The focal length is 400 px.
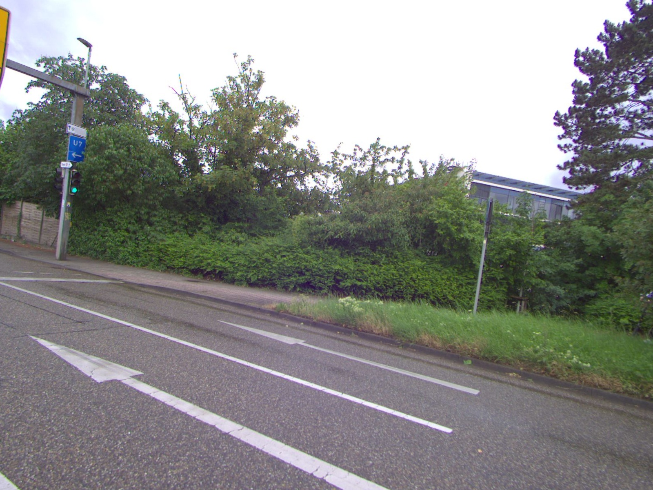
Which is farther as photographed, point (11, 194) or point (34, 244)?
point (11, 194)

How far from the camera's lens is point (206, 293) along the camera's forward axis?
1094 cm

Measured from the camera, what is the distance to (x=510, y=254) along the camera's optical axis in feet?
45.3

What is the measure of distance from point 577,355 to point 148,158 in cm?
1422

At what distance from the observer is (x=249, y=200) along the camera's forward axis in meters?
16.2

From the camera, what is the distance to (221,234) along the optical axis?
50.4ft

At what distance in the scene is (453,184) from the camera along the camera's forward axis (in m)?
16.2

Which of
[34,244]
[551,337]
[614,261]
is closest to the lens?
[551,337]

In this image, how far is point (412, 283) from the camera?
14027mm

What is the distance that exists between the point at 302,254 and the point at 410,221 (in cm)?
448

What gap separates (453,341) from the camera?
759 centimetres

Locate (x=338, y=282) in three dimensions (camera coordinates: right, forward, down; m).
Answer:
(0.45, 14.70, 1.33)

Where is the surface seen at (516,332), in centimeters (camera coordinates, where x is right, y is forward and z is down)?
(353, 756, 157)

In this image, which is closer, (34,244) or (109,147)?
(109,147)

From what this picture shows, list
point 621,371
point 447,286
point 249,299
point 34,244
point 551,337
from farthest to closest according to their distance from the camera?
point 34,244, point 447,286, point 249,299, point 551,337, point 621,371

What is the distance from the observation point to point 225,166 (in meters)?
16.7

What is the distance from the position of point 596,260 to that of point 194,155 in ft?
54.1

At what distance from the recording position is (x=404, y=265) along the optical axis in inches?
556

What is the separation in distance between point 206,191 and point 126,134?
3.57m

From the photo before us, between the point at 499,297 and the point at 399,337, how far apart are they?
24.4 ft

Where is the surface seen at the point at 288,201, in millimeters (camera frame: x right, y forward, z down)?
(-1859, 19642, -2047)

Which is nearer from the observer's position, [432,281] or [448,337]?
[448,337]

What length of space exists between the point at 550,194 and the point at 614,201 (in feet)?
182
